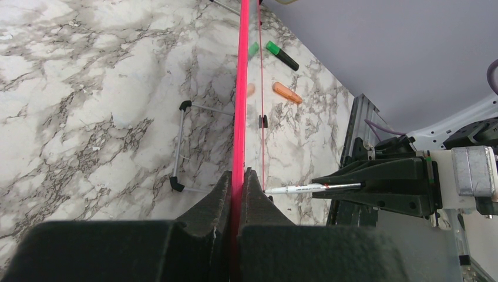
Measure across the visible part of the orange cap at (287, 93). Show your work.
True size ≈ 8.4 cm
Endpoints: (273, 84), (301, 103)
Size in pixels = sqrt((301 - 273)^2 + (103 - 84)^2) = 34 px
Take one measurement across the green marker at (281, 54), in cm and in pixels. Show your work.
True size ≈ 10.5 cm
Endpoints: (267, 43), (298, 69)
Size in pixels = sqrt((298 - 267)^2 + (69 - 43)^2) = 40 px
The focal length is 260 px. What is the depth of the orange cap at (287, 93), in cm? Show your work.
Depth = focal length * true size / size in pixels = 260 * 8.4 / 34 = 64.2 cm
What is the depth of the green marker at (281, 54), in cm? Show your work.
Depth = focal length * true size / size in pixels = 260 * 10.5 / 40 = 68.2 cm
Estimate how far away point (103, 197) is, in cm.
30.9
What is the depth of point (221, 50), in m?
0.548
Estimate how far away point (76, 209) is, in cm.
28.9
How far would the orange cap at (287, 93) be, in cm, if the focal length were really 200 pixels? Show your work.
Depth = focal length * true size / size in pixels = 200 * 8.4 / 34 = 49.4 cm
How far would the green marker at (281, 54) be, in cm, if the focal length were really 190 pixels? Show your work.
Depth = focal length * true size / size in pixels = 190 * 10.5 / 40 = 49.9 cm
